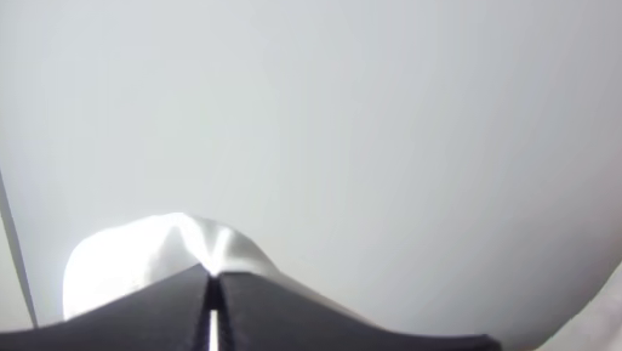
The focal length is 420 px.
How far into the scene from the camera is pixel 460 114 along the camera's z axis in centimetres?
58.3

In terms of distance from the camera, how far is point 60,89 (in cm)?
60.0

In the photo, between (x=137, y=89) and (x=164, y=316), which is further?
(x=137, y=89)

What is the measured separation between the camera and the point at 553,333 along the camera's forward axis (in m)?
0.66

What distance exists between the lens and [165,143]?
613mm

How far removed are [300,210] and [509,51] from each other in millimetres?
401

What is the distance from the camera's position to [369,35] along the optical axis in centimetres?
56.5

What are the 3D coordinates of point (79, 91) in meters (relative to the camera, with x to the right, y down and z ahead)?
(-0.374, -0.139, 0.599)

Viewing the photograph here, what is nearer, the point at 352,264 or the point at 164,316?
the point at 164,316

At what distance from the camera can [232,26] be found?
1.868 feet

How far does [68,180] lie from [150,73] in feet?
0.81

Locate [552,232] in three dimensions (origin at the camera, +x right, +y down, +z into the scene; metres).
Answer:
(0.415, 0.095, 0.619)

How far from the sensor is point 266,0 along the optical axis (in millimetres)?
559

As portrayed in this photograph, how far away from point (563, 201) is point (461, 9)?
1.130 ft

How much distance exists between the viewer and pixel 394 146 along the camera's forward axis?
1.960ft

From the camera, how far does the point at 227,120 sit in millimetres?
600

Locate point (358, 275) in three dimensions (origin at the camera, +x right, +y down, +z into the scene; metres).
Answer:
(0.078, 0.154, 0.642)

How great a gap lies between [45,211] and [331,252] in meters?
0.52

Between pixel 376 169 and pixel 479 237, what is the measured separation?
20.5 cm

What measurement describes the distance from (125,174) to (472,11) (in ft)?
1.96

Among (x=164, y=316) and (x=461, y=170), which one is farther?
(x=461, y=170)
